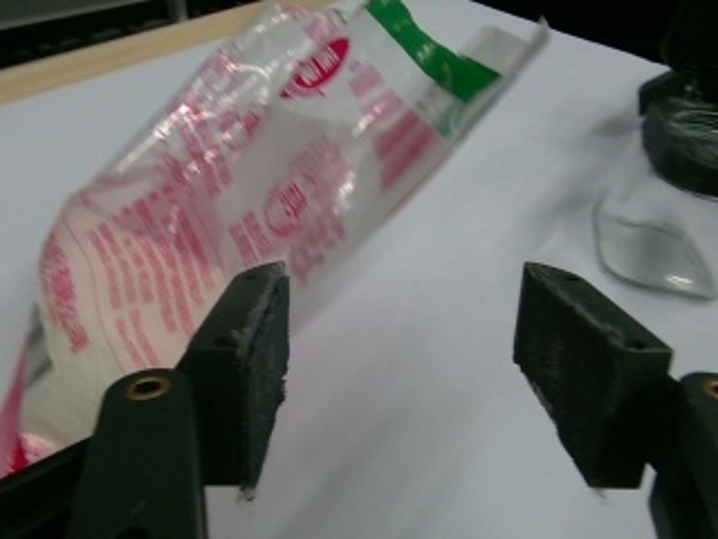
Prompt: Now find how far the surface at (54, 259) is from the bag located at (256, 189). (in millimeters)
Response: 71 mm

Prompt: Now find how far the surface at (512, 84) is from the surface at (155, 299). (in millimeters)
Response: 406 mm

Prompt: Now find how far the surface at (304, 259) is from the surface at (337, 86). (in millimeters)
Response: 58 mm

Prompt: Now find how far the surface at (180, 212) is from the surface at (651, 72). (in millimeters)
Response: 540 mm

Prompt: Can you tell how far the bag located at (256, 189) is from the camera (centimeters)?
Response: 16 cm

